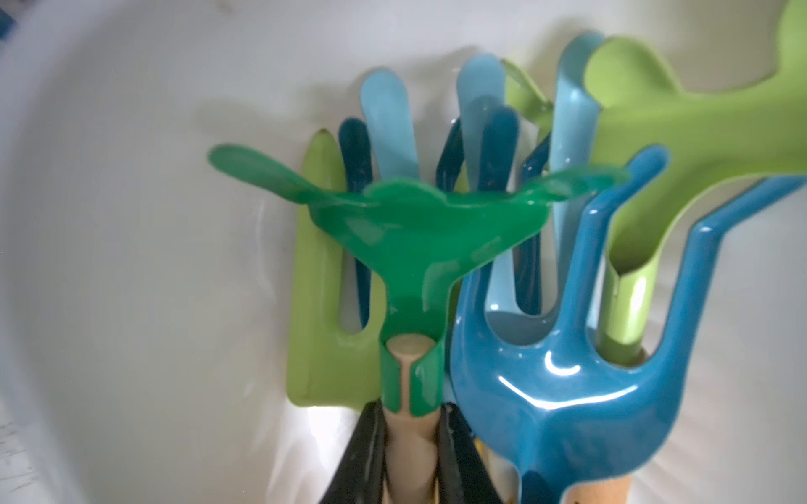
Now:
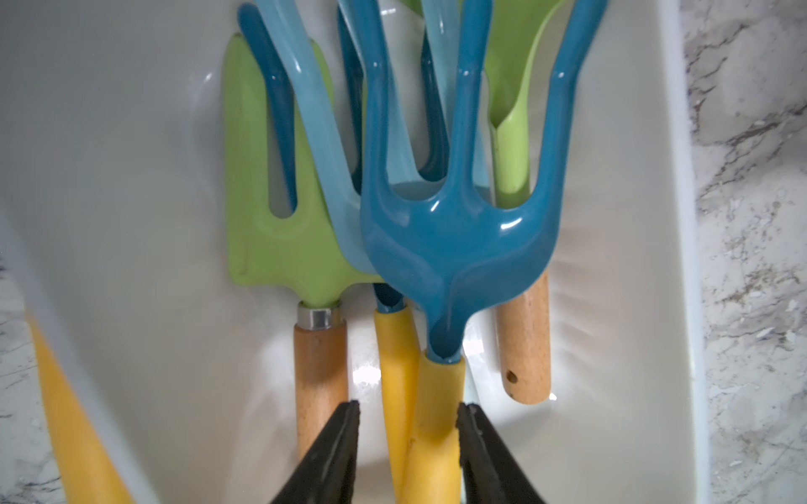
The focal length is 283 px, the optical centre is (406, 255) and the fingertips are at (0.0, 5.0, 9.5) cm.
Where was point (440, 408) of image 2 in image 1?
out of view
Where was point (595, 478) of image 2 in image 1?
out of view
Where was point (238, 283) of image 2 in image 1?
[294, 399]
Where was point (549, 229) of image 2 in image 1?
[670, 396]
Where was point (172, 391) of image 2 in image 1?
out of view
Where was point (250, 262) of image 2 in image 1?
[311, 383]
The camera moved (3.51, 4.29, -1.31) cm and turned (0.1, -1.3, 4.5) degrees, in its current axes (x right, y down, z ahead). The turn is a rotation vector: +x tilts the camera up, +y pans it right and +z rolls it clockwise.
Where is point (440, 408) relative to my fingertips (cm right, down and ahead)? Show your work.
Match in image 1: out of view, so can't triangulate
Estimated depth ≈ 9.5 cm
Right of the camera ≈ 1.1 cm
Down from the camera ≈ 4.8 cm
From the fingertips = (right, down, depth) − fingertips = (1.1, 4.8, 9.5) − (0.0, 5.0, 9.5) = (1.1, -0.2, 0.0) cm
Between the fingers? yes
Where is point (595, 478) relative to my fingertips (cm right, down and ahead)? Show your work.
Match in image 1: out of view, so can't triangulate
Estimated depth ≈ 12.6 cm
Right of the camera ≈ 8.5 cm
Down from the camera ≈ 9.3 cm
From the fingertips = (right, down, depth) − fingertips = (8.5, 9.3, 12.6) − (0.0, 5.0, 9.5) = (8.5, 4.3, 3.1) cm
Between the fingers? no
